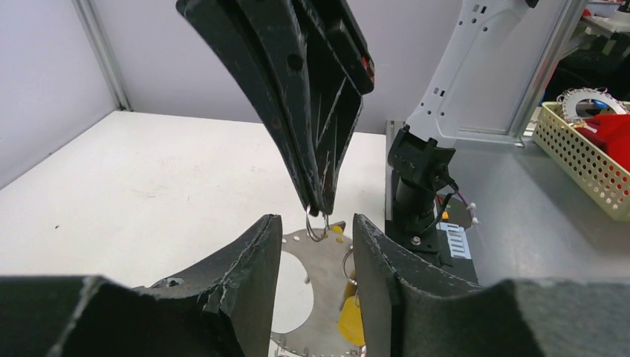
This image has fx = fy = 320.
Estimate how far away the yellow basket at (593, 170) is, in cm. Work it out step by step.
True span ≈ 7.4 cm
Edges: (571, 177), (599, 149)
Span in the image = sqrt((599 - 571)^2 + (177 - 149)^2) = 40 px
Distance from the camera = focal length * true span / span in the image = 320 * 7.4 / 40 = 59.2 cm
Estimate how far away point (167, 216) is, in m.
0.538
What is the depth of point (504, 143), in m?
0.734
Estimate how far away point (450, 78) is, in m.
0.413
